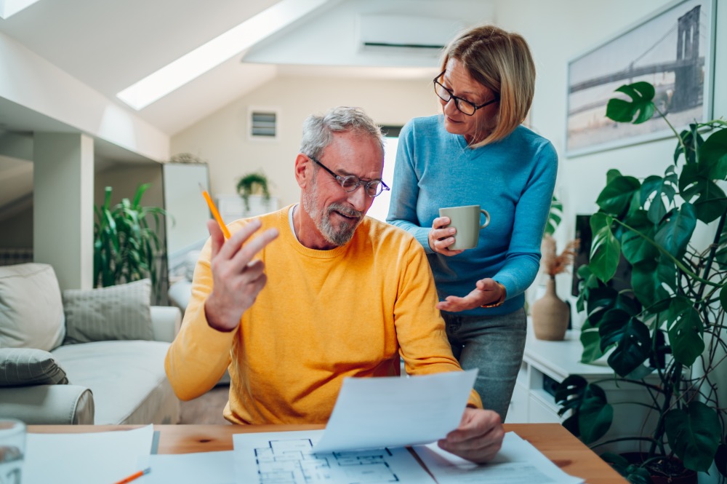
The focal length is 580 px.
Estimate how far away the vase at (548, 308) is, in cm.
301.4
